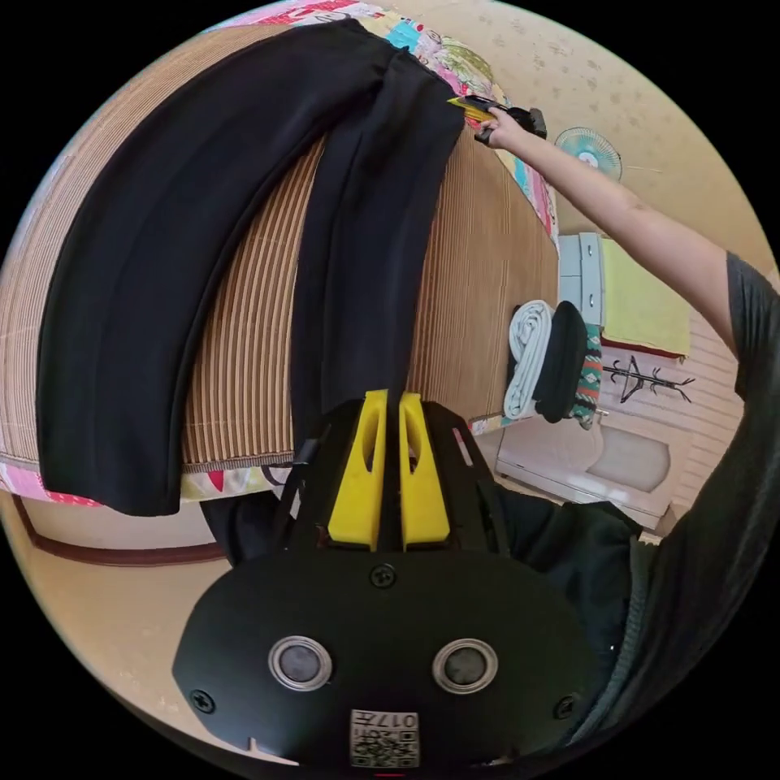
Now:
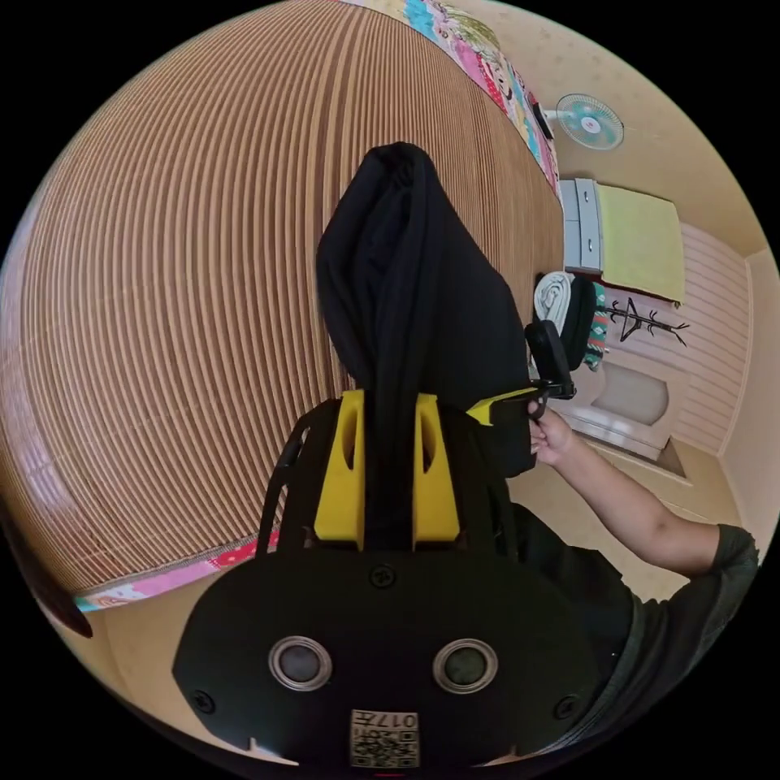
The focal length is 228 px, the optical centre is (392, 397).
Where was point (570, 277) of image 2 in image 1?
[552, 308]
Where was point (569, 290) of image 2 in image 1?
[549, 322]
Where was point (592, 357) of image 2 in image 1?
[583, 409]
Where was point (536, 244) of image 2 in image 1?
[513, 272]
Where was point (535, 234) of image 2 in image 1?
[511, 261]
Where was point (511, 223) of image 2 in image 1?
[467, 234]
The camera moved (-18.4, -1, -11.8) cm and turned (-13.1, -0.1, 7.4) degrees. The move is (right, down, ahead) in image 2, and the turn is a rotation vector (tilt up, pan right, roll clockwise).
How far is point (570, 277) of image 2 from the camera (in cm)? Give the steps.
Same point in image 1: (552, 308)
Lens distortion: too large to triangulate
Depth ≈ 54.9 cm
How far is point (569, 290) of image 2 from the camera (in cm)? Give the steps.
Same point in image 1: (549, 322)
Lens distortion: too large to triangulate
Depth ≈ 55.2 cm
